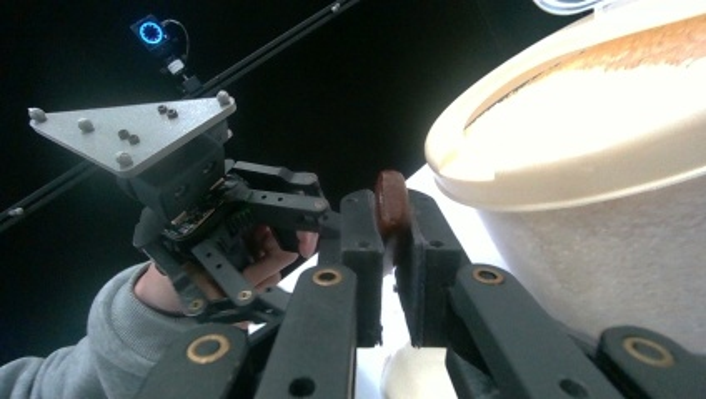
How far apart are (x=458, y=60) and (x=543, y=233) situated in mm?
1321

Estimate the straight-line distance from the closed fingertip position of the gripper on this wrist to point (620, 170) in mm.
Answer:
89

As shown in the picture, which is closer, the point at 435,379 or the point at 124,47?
the point at 435,379

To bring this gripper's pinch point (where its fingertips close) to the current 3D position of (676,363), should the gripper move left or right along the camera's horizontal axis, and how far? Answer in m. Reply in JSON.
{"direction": "right", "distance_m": 0.038}

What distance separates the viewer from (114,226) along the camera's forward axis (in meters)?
1.029

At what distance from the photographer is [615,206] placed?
0.468ft

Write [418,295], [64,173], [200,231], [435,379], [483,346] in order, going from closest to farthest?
[483,346] < [418,295] < [200,231] < [435,379] < [64,173]

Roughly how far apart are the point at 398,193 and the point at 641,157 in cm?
9.3

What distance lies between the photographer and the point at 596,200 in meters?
0.134

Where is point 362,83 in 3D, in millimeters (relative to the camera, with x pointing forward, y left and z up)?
(1229, -33, 391)

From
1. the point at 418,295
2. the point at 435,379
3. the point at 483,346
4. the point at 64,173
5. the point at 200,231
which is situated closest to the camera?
the point at 483,346

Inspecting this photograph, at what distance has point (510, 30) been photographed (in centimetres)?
127.5

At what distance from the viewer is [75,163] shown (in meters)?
0.973

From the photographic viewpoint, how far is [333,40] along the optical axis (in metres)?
1.169

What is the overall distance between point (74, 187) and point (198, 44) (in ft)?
1.710

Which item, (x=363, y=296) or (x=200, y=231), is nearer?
(x=363, y=296)

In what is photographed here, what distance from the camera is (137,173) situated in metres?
0.162

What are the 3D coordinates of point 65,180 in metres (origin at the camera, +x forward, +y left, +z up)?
(0.963, 0.769, 0.050)

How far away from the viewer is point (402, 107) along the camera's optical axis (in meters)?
1.297

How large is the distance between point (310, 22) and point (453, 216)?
927 millimetres

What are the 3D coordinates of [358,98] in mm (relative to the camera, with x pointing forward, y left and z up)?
(1235, -22, 341)

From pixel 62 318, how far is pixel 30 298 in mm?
97

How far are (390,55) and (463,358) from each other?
1292mm

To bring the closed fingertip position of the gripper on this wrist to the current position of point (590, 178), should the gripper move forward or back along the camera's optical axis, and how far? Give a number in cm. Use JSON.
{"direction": "forward", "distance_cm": 2.0}

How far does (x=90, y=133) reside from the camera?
0.166m

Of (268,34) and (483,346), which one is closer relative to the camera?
(483,346)

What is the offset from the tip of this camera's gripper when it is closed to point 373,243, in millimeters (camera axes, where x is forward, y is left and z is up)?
(-32, 4, -3)
